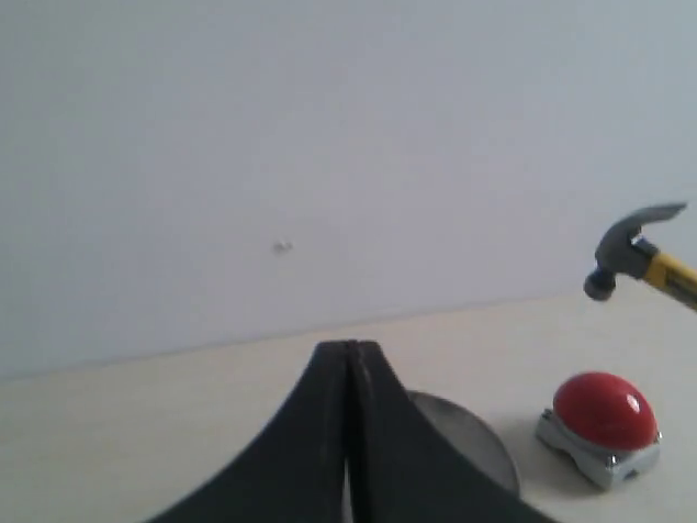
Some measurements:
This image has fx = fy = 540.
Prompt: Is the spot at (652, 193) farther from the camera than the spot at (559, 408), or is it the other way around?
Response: the spot at (652, 193)

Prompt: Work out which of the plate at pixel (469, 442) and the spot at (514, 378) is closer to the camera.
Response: the plate at pixel (469, 442)

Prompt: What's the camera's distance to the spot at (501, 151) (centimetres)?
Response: 68.8 cm

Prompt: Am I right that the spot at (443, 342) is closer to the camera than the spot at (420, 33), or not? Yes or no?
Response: no

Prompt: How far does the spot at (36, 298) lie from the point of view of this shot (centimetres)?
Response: 60.9 cm

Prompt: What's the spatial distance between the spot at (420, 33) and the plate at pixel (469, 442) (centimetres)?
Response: 43.4 cm

